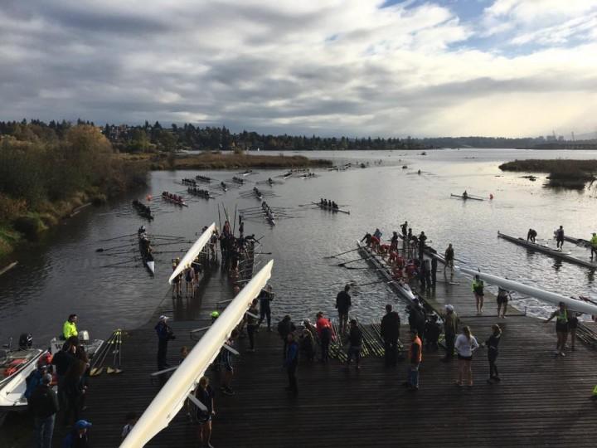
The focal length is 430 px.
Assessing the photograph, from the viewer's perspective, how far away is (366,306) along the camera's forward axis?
22.1 meters

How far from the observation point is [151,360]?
47.7 feet

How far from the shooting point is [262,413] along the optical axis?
11.2 metres

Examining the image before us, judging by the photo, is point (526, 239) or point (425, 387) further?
point (526, 239)

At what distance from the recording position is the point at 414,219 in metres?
49.5

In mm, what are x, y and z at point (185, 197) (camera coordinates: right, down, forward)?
(-18637, -4437, 71375)

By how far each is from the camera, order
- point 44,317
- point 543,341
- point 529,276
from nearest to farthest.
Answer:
point 543,341 < point 44,317 < point 529,276

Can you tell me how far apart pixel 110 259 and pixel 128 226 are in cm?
1476

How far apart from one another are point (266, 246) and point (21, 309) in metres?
18.3

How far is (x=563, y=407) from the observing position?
37.0ft

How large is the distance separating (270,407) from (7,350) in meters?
10.3

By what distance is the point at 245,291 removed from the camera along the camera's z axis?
608 inches

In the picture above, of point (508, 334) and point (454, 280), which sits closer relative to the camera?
point (508, 334)

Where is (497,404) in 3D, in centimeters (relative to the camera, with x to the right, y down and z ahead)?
(525, 475, 1141)

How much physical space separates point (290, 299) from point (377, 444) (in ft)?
44.2

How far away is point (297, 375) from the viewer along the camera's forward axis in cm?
1313

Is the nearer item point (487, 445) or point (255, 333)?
point (487, 445)

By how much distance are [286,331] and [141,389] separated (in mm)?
4571

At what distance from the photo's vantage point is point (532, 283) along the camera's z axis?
84.7ft

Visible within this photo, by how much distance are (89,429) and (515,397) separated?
11092mm

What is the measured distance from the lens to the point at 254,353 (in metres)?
14.8

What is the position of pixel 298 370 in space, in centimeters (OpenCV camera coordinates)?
(-1, 452, 1339)

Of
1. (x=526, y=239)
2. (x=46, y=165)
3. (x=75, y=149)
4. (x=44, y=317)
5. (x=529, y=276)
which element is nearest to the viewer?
(x=44, y=317)
